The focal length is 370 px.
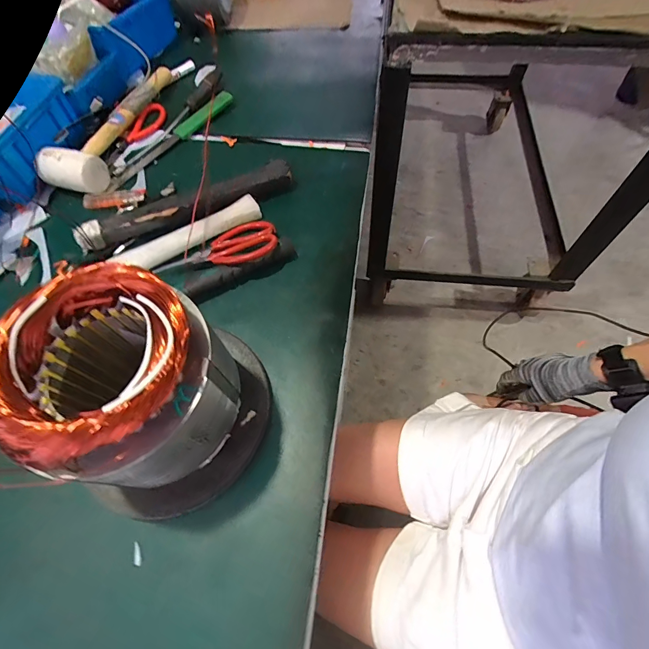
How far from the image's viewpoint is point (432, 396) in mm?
1108

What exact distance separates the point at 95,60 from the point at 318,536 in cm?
77.9

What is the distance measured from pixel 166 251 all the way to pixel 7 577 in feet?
1.191

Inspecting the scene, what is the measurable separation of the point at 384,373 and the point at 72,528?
0.923m

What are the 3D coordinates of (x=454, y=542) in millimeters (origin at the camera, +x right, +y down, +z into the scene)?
(154, 260, 435)

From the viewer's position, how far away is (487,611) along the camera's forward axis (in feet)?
1.311

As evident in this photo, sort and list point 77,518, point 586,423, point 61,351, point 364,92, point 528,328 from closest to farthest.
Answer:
1. point 61,351
2. point 77,518
3. point 586,423
4. point 364,92
5. point 528,328

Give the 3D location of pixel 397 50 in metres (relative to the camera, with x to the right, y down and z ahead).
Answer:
(0.116, -0.437, 0.584)

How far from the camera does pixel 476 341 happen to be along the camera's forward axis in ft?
3.875

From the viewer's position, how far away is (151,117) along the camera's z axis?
23.96 inches

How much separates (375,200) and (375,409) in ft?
1.897

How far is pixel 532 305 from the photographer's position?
1.176 meters

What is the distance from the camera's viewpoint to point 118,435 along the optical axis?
23.9 cm

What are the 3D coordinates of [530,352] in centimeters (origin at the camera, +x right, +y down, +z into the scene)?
(69.9, 9.4, 124.1)

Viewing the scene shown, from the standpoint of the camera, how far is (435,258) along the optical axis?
1.372 m

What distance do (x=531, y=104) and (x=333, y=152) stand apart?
6.459ft

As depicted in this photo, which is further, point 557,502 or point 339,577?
point 339,577

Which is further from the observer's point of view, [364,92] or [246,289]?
[364,92]

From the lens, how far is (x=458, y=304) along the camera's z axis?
1.260 meters

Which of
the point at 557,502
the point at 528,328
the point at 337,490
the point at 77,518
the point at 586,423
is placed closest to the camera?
the point at 557,502

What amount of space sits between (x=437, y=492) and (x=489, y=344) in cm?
89.8

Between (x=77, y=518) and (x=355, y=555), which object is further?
(x=355, y=555)

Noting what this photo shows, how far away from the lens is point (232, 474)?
13.86 inches
